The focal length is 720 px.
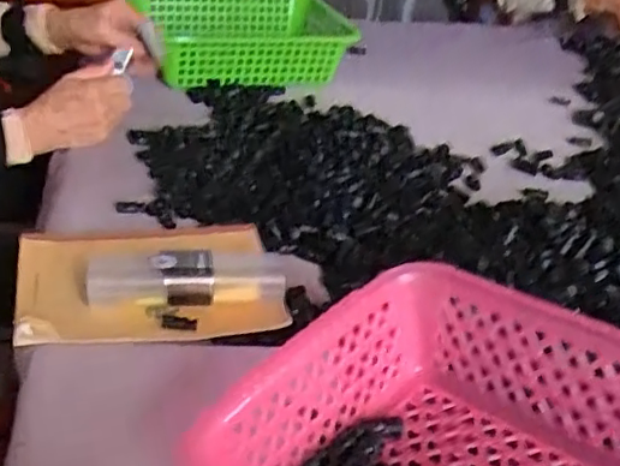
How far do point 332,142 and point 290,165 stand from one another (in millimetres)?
61

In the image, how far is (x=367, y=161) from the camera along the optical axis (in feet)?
2.506

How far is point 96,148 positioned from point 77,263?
9.40 inches

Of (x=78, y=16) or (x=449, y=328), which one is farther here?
(x=78, y=16)

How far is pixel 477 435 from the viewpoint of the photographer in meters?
0.448

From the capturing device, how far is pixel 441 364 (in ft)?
1.575

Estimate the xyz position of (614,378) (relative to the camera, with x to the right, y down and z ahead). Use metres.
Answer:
(0.165, 0.081, 0.406)

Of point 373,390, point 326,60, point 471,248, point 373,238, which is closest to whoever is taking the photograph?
point 373,390

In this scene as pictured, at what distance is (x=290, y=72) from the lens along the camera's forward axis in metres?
0.994

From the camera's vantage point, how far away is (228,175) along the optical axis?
738 mm

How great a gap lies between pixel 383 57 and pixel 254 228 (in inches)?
21.48

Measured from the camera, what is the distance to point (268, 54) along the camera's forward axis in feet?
3.105

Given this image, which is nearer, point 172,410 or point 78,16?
point 172,410

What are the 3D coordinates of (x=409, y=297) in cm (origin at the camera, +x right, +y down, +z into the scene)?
(6.4, 4.2, 47.2)

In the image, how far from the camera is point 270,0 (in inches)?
42.80

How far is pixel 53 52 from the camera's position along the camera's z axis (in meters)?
0.893

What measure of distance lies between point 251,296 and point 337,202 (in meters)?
0.177

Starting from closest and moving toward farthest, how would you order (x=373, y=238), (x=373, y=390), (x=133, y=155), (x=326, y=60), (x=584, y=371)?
(x=584, y=371)
(x=373, y=390)
(x=373, y=238)
(x=133, y=155)
(x=326, y=60)

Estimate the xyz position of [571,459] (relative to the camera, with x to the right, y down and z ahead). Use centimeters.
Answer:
(15.1, 13.3, 42.7)

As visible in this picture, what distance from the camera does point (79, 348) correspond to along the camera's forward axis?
49.4cm

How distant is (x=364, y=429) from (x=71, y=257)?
0.295 meters

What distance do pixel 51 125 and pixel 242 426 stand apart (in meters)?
0.488

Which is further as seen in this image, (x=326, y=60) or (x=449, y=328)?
(x=326, y=60)
